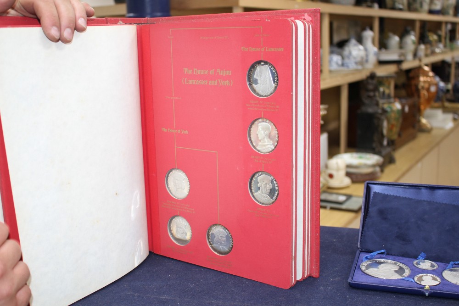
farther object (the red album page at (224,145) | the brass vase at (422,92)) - The brass vase.
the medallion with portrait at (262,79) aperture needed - 0.041 m.
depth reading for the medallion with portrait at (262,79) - 0.805 m.
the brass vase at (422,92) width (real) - 0.115 m.
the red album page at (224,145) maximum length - 0.302 m.
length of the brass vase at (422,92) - 0.263 m.
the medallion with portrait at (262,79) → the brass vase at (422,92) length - 2.195 m.
